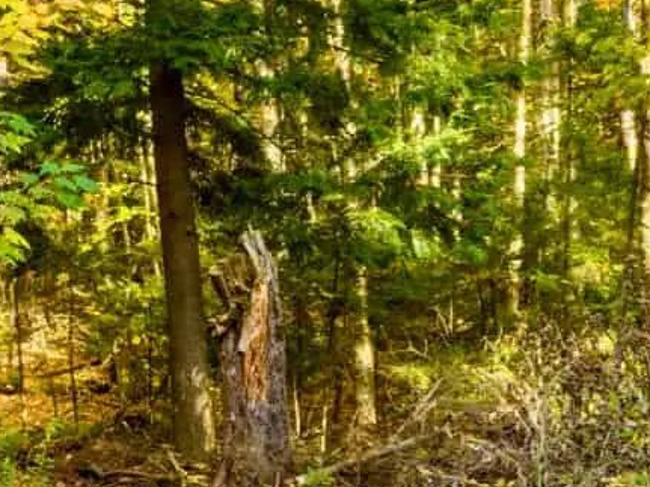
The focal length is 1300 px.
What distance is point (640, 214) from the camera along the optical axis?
56.1 feet

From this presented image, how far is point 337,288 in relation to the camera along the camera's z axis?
16513mm

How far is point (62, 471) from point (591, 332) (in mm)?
6614

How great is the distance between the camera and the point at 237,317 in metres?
13.3

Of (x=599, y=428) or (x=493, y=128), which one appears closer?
(x=599, y=428)

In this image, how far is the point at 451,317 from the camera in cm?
1969

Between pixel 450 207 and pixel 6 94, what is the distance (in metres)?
4.86

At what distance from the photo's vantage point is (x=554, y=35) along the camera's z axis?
13.8m

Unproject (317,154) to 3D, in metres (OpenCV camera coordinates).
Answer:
(-0.11, -1.06, 15.55)

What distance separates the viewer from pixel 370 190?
1395 centimetres

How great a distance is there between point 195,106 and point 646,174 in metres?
6.18

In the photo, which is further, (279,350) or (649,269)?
(649,269)

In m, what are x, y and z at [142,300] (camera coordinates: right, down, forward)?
(-2.38, 0.75, 16.77)

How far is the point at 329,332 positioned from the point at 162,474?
189 inches

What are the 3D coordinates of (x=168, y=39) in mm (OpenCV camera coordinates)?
(-1530, -1983, 12550)

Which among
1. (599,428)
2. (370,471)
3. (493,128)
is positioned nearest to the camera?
(599,428)

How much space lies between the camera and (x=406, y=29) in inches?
533

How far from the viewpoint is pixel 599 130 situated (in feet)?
70.2

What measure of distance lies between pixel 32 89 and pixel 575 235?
876 centimetres

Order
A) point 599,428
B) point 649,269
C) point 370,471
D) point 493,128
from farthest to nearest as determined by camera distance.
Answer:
point 493,128 > point 649,269 > point 370,471 > point 599,428

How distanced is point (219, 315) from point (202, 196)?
1.61 meters

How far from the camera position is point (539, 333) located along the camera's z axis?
9587 millimetres
